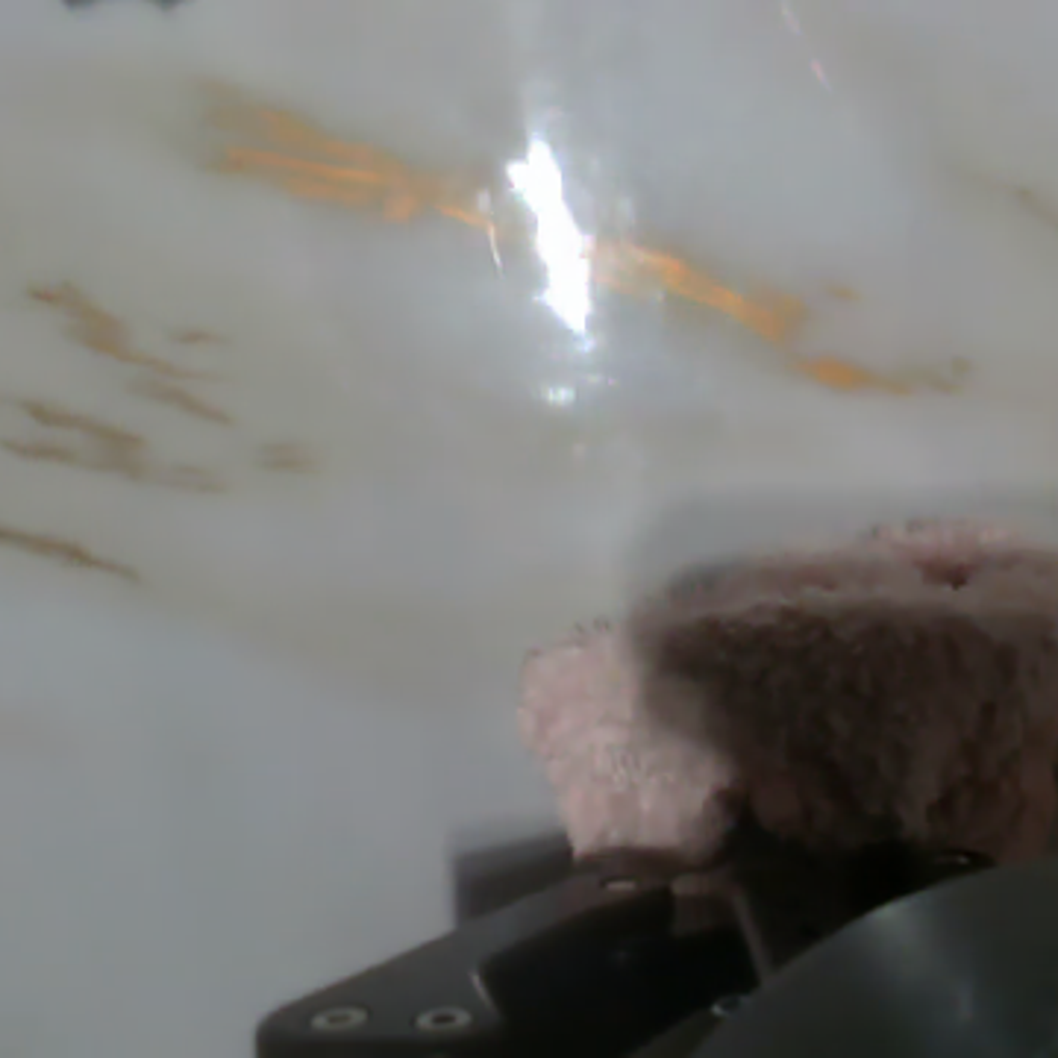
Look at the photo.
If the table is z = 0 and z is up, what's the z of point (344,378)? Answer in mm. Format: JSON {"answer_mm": 0}
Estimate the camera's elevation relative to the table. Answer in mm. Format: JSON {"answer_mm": 220}
